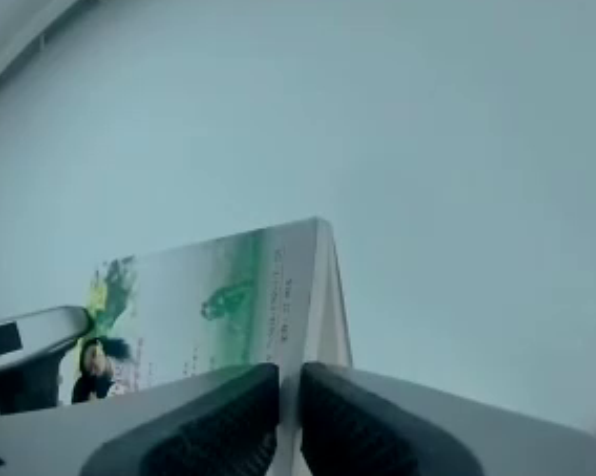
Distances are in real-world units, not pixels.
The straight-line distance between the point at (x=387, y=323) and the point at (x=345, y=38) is 75.1cm.
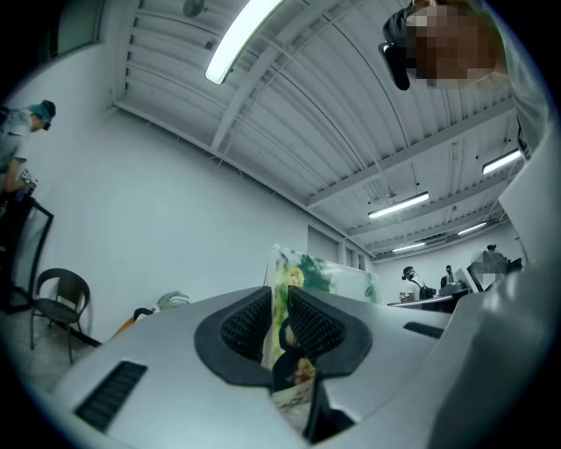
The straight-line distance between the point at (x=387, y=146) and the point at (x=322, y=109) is 105.6cm.
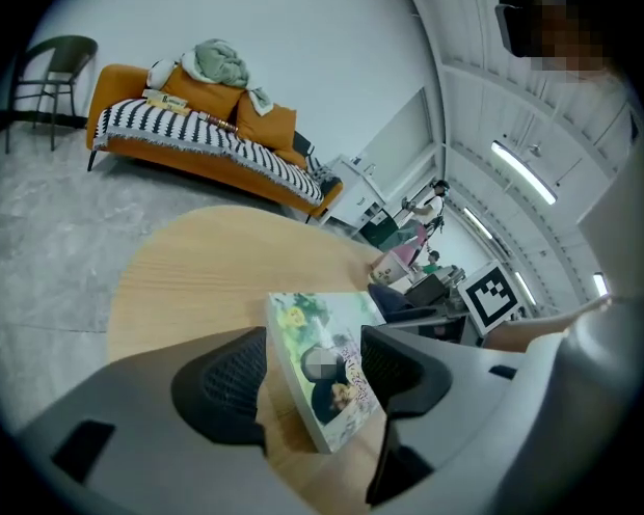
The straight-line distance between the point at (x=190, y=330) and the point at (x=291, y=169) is 127.4cm.
